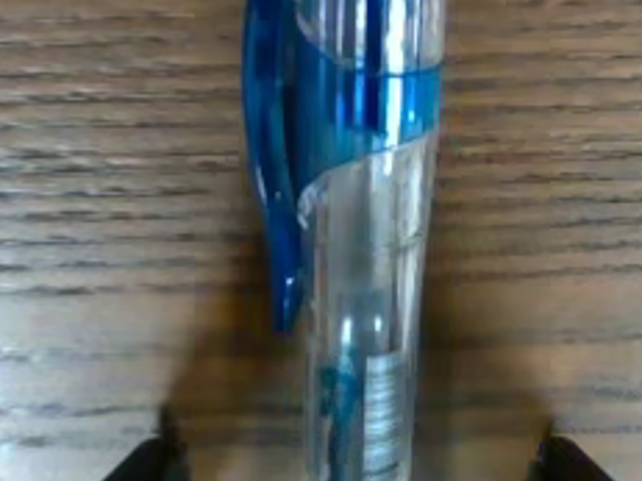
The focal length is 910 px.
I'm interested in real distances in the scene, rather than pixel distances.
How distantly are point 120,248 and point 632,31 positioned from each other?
51 mm

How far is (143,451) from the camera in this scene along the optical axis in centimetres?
9.1

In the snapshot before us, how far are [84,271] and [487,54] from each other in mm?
43

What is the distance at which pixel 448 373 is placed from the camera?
92mm

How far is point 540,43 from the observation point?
0.244 feet

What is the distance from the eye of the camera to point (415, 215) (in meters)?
0.077

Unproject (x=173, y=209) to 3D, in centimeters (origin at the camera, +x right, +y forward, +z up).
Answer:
(-1.4, 8.5, 0.3)

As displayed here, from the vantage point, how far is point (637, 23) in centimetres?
7.3

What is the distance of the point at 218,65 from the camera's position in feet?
0.255

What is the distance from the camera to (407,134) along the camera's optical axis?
0.072m

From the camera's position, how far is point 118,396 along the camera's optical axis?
0.096 m

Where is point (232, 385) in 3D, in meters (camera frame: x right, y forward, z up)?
(-0.009, 0.094, -0.015)

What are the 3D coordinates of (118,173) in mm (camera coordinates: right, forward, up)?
(-18, 83, 6)

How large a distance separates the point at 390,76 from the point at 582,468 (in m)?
0.042

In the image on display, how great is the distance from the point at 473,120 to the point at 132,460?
0.046 meters

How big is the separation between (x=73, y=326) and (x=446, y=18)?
0.048m

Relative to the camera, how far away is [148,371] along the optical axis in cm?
9.4
